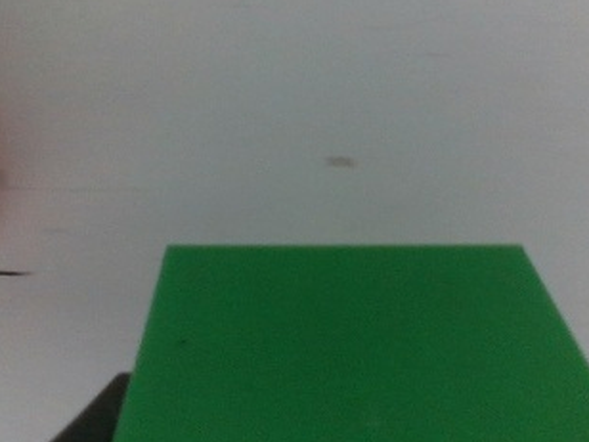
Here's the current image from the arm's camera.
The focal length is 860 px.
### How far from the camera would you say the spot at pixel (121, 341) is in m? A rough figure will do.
0.26 m

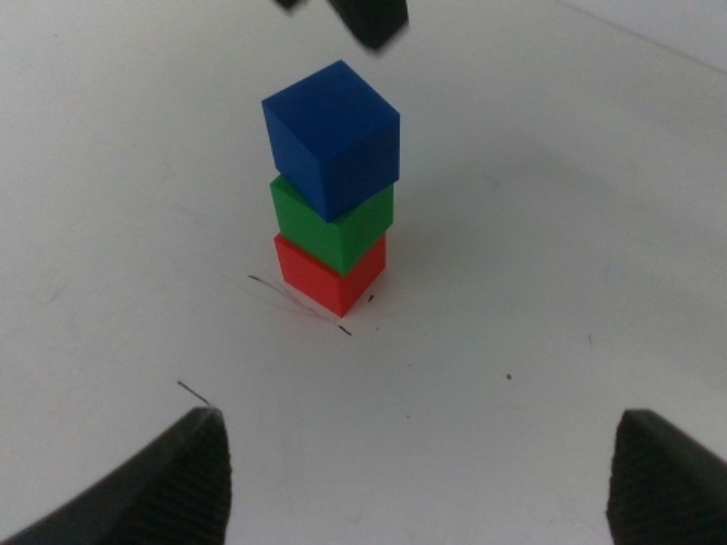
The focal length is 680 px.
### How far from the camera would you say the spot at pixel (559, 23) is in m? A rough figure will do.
0.61 m

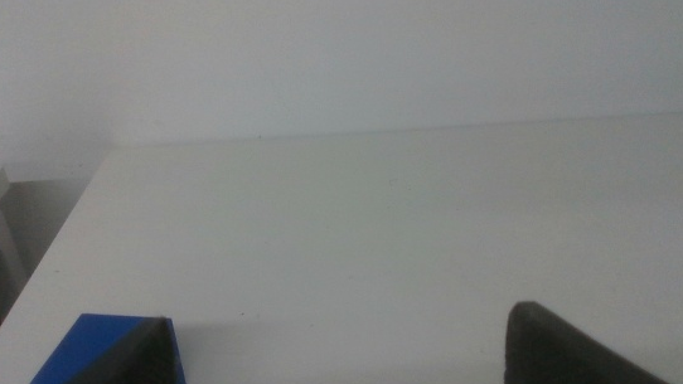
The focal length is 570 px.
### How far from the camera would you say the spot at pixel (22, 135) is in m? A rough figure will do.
0.64 m

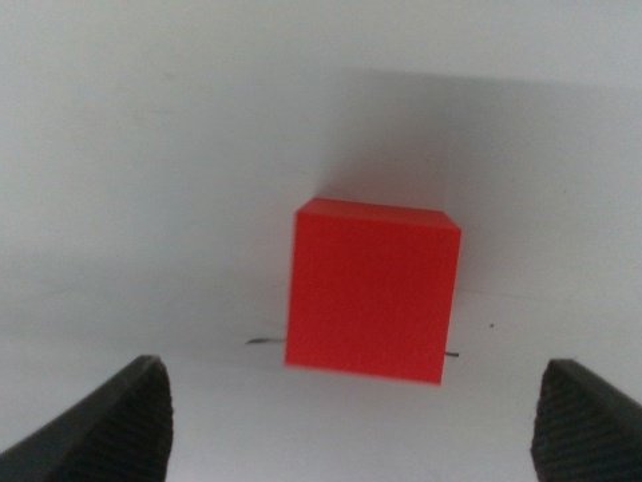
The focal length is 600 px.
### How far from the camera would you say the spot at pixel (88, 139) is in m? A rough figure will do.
0.23 m

